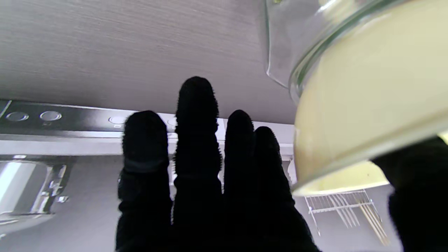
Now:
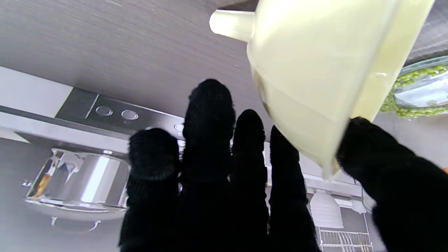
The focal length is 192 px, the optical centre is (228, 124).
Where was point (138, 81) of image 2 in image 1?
[27, 56]
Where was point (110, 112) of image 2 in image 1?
[26, 117]
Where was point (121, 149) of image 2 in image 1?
[39, 151]
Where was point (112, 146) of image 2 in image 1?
[27, 149]
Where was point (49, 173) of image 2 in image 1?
out of view
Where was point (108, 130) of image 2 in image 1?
[22, 133]
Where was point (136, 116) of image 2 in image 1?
[59, 116]
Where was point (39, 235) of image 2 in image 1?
out of view
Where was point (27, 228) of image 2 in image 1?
out of view
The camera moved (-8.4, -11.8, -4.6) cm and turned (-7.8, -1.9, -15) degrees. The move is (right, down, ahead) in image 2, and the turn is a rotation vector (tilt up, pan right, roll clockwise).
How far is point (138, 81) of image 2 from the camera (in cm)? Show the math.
Match in image 1: (27, 56)
Lens distortion: too large to triangulate
Estimated depth ≈ 27.4 cm
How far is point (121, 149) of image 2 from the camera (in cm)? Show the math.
Match in image 1: (39, 151)
Lens distortion: small
With the camera's turn undone = (39, 151) rotated by (7.8, 1.9, 15) degrees = (53, 77)
Shift in y = 77 − 149 = -72 px
Pixels from centre = 77 − 124 = -47 px
Depth = (focal length × move down − pixels from centre × move ahead) / shift = (192 × (-11.8) − (-47) × (-4.6)) / (-72) = (-2265.6 − 216.2) / (-72) = -2481.8 / (-72) = 34.5 cm
